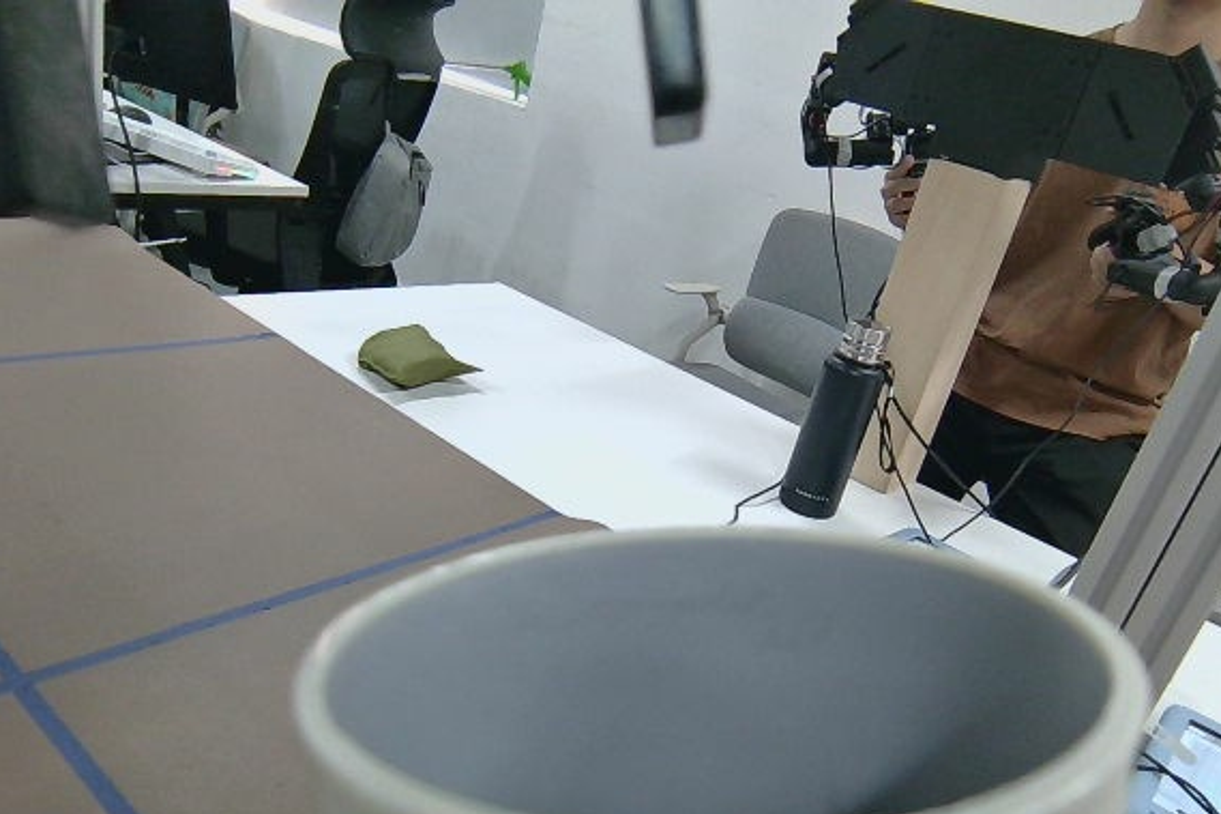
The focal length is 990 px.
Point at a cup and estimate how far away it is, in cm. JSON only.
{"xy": [734, 778], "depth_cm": 14.2}
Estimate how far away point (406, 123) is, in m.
2.56
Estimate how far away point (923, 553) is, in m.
0.13
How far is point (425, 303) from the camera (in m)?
1.53
